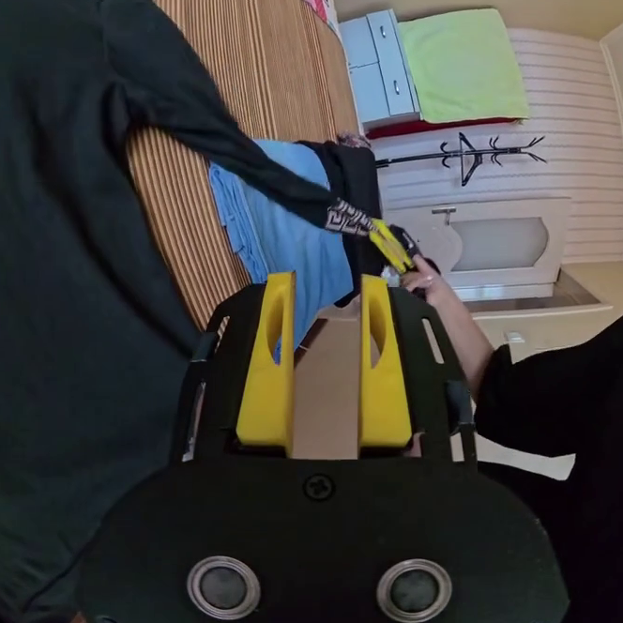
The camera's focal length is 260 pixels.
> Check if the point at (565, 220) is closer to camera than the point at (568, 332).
No.
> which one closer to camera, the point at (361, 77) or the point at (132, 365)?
The point at (132, 365).
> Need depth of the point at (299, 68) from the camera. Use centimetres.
46.9 centimeters.
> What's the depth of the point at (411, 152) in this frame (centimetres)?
187.8 centimeters.
